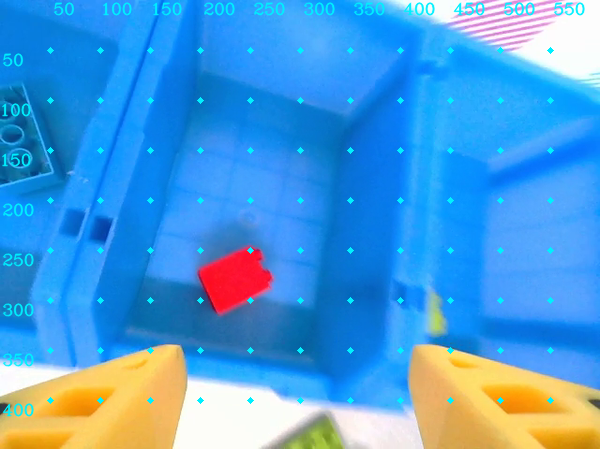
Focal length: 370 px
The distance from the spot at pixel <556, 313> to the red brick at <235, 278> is 22.6 centimetres.
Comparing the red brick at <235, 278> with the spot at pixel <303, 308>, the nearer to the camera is the red brick at <235, 278>.
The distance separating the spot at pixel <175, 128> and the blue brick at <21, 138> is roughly 10.1 centimetres.
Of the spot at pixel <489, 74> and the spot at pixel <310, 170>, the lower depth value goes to the spot at pixel <489, 74>.
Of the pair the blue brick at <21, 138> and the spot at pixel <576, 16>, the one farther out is the spot at pixel <576, 16>.
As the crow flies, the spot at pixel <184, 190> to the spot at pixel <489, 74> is 22.7 centimetres.
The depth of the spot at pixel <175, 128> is 23.5 centimetres.
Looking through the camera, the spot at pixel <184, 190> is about 27.3 centimetres away.
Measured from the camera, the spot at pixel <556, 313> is 25.6 centimetres away.
